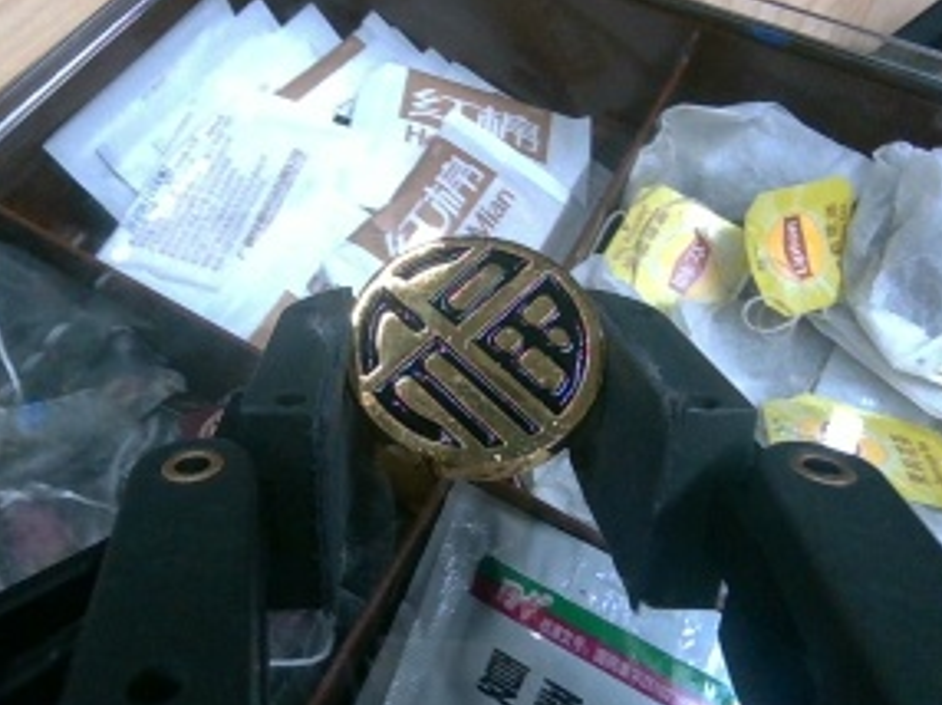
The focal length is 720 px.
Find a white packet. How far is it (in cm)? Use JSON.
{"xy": [406, 100], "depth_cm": 19.5}
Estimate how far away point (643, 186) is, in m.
0.172
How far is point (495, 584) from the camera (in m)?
0.120
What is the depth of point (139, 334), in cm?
15.0
